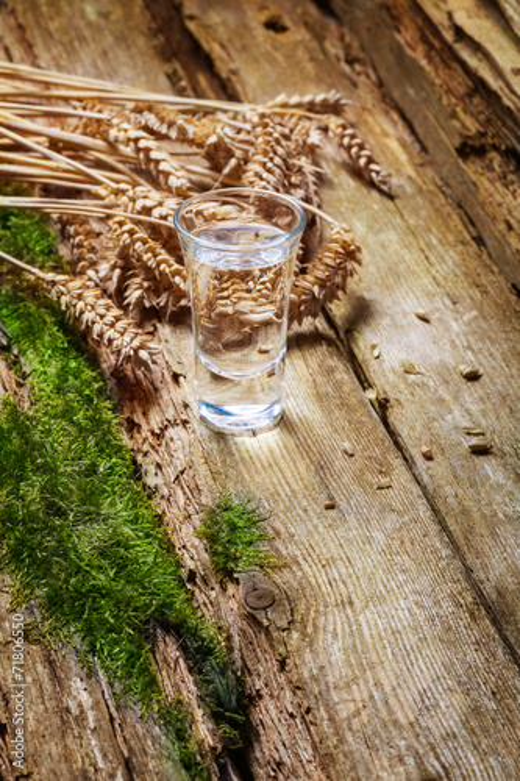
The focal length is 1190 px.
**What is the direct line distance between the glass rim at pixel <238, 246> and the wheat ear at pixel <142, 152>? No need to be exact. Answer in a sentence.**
The distance separating the glass rim at pixel <238, 246> and the wheat ear at pixel <142, 152> is roughly 14 centimetres.

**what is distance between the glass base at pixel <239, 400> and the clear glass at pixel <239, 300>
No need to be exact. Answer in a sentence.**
Measured in 3D, the distance from the glass base at pixel <239, 400> to the clear glass at pixel <239, 300> is 4 centimetres.

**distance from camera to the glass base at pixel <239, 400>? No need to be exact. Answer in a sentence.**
The glass base at pixel <239, 400> appears at a camera distance of 50 centimetres.

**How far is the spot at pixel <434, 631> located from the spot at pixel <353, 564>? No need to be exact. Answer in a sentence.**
The distance of the spot at pixel <434, 631> from the spot at pixel <353, 564> is about 4 centimetres.

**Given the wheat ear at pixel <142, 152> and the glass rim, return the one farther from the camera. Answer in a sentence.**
Given the wheat ear at pixel <142, 152> and the glass rim, the farther one from the lens is the wheat ear.

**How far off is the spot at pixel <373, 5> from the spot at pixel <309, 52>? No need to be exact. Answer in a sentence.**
Going straight from the spot at pixel <309, 52> to the spot at pixel <373, 5> covers 5 centimetres.

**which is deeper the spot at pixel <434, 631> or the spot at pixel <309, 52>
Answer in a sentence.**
Ranking the spot at pixel <434, 631> and the spot at pixel <309, 52> by depth, the farther comes out as the spot at pixel <309, 52>.

